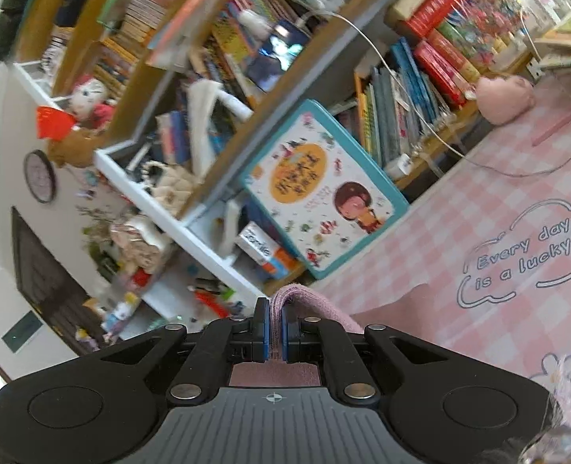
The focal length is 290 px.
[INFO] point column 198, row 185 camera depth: 61.7 centimetres
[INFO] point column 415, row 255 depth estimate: 38.0 centimetres
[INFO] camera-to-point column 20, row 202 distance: 128.1 centimetres
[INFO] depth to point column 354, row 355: 7.1 centimetres
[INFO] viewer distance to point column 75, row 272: 139.9 centimetres
